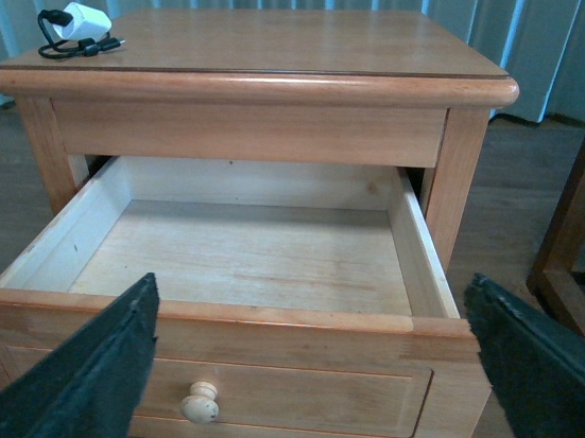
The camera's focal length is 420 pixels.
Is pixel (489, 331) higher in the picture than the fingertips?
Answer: No.
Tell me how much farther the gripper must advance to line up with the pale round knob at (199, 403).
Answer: 90mm.
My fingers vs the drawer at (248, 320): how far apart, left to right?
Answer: 21mm to the left.
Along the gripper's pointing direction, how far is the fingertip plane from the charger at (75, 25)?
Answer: 360mm.
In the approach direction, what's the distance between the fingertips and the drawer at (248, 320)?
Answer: 104mm.
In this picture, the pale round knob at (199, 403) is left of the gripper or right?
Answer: Left.
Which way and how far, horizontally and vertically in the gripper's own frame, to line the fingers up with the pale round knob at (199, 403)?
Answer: 54mm to the left, 188mm down.
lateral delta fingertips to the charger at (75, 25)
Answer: 200mm to the left.
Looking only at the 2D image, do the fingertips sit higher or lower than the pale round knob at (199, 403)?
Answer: Higher.
